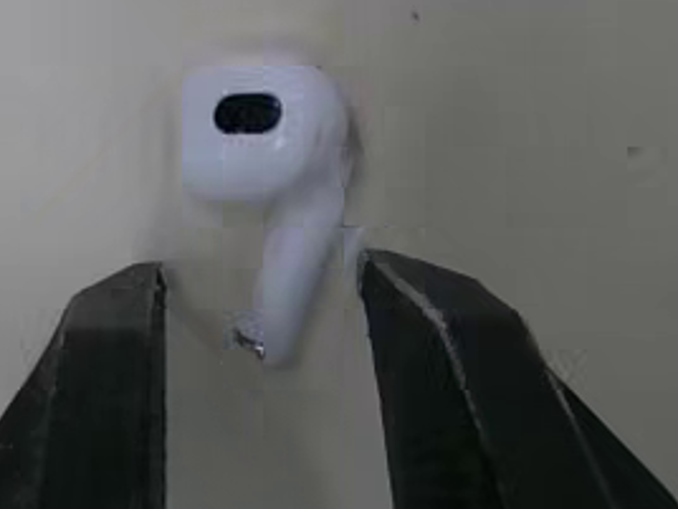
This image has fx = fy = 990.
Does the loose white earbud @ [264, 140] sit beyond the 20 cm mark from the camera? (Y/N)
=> N
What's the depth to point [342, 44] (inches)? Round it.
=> 4 in
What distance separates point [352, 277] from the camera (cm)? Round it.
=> 10 cm
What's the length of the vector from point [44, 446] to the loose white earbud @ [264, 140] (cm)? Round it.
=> 4 cm
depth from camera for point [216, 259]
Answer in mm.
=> 103 mm
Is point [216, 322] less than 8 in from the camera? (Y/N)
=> Y
